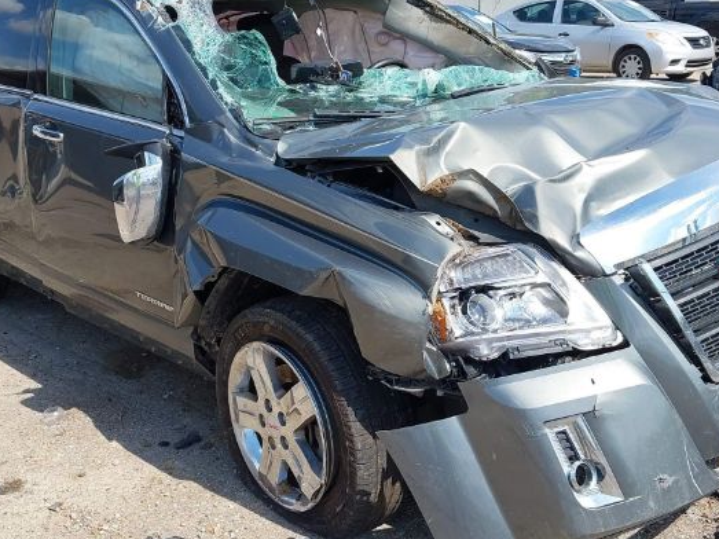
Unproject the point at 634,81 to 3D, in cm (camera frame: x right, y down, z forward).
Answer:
(114, -78, 399)

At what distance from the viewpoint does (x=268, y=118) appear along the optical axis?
138 inches

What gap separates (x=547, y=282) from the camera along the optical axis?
8.79 ft

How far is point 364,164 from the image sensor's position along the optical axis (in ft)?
9.79

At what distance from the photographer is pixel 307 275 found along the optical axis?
2941mm

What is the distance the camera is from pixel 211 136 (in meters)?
3.45

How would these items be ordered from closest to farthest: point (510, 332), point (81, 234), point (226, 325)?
point (510, 332)
point (226, 325)
point (81, 234)

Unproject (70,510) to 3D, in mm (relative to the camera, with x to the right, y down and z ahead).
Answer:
(-1082, 903, 3568)

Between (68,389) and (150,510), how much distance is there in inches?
54.0

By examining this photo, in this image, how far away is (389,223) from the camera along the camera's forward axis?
2823mm

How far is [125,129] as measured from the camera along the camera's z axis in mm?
3797

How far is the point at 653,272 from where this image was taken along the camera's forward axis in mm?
2714

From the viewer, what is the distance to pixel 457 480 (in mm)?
2680

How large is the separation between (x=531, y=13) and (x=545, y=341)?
54.9 ft

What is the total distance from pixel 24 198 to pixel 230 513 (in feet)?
6.44

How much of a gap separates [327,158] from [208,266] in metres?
0.63

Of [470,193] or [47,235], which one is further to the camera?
[47,235]

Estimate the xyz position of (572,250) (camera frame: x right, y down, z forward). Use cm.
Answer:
(59, -5, 268)

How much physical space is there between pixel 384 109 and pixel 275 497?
4.94 ft

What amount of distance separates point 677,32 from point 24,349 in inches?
560

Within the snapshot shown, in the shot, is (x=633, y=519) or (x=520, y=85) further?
(x=520, y=85)

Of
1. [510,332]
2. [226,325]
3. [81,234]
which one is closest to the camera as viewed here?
[510,332]

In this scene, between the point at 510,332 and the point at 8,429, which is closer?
the point at 510,332
